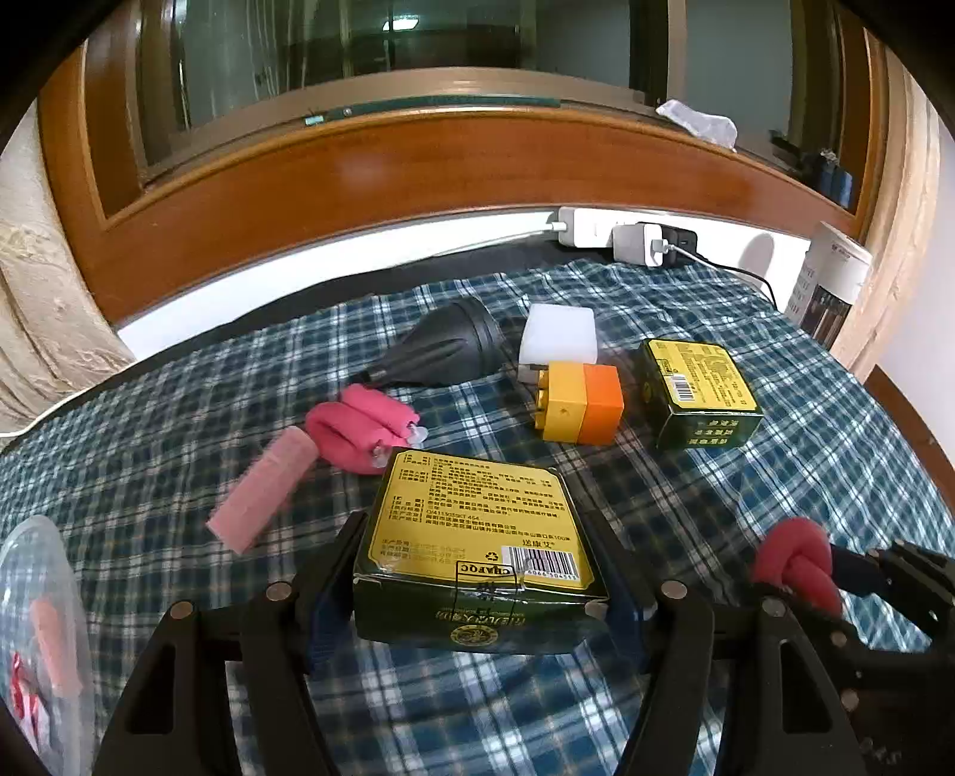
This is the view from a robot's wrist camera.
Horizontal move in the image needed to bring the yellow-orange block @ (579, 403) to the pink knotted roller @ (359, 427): left.
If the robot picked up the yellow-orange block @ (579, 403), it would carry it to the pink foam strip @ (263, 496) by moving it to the left in the frame.
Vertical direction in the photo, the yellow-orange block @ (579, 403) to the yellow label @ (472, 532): down.
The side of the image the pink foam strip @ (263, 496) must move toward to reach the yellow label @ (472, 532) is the right.
